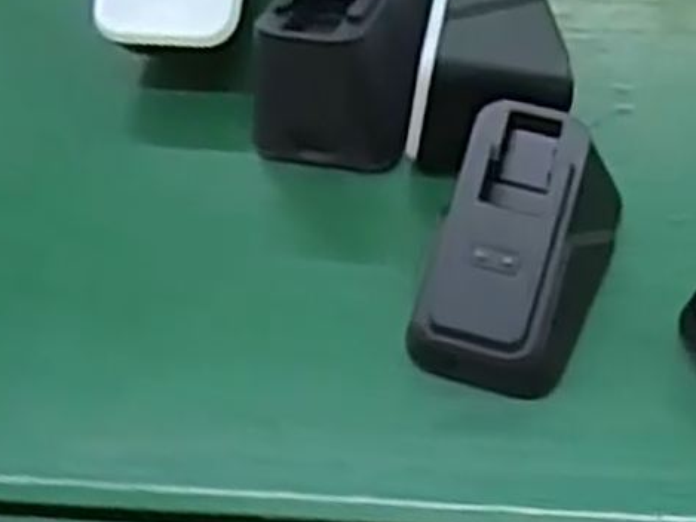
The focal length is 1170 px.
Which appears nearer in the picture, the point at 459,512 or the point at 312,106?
the point at 459,512

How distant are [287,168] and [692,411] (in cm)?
13.5

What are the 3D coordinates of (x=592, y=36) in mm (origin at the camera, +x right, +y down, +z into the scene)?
(74, -68, 353)

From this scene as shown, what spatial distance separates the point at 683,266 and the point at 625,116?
0.052 metres

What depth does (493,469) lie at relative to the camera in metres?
0.295

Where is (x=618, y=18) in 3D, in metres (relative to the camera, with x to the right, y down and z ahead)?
(0.083, -0.074, 0.356)

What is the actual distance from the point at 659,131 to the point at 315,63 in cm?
9.9

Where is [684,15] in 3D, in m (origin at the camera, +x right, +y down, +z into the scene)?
(0.103, -0.076, 0.355)

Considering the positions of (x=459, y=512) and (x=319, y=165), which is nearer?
(x=459, y=512)

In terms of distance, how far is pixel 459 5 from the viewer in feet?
1.027

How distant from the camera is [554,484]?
290 millimetres

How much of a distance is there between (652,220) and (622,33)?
0.220 feet

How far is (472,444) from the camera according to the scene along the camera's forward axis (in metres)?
0.301

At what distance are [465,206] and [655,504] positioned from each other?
0.088 meters

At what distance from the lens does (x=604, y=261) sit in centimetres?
31.8

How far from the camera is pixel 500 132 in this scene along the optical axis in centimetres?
29.4

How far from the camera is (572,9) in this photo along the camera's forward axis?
36.0 centimetres

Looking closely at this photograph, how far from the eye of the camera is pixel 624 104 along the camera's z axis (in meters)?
0.339

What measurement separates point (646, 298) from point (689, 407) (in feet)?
0.109

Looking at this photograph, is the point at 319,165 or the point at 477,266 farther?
the point at 319,165

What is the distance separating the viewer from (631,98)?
1.114 ft
